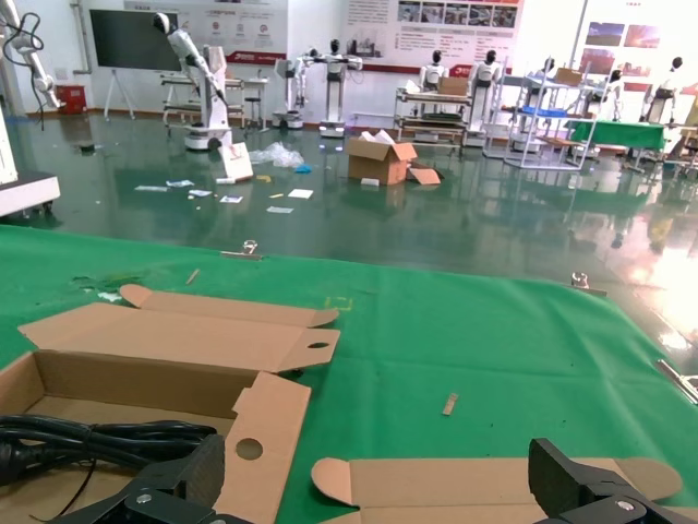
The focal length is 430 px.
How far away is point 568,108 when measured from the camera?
483.1cm

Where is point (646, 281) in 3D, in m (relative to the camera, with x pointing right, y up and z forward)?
(1.766, -0.097, 2.533)

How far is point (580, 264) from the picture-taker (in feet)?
8.870

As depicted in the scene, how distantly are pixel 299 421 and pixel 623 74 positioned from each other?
6.041 meters

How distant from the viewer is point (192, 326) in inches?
20.25

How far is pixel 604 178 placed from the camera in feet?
15.317

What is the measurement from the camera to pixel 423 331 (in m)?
0.567

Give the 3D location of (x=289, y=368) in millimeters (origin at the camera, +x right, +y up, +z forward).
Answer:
(-59, -100, 412)

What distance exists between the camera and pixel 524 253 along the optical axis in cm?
281.1

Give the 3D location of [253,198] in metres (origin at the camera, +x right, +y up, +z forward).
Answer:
(-0.800, 0.546, 3.500)

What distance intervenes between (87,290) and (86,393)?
0.807 ft

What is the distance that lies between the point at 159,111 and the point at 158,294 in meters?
6.025

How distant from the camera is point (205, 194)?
3498 mm

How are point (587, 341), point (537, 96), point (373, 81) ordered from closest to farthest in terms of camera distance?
1. point (587, 341)
2. point (537, 96)
3. point (373, 81)

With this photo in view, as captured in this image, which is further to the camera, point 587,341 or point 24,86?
point 24,86

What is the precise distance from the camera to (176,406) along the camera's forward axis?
41.0cm

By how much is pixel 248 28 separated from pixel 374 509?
6.037 m

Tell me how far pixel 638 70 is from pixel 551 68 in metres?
1.023

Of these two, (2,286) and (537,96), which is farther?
(537,96)

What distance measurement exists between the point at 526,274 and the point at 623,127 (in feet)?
10.580

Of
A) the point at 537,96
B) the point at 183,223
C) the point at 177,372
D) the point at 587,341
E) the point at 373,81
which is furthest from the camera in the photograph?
the point at 373,81

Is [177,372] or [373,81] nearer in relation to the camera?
[177,372]

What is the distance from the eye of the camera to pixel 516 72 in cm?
512.9
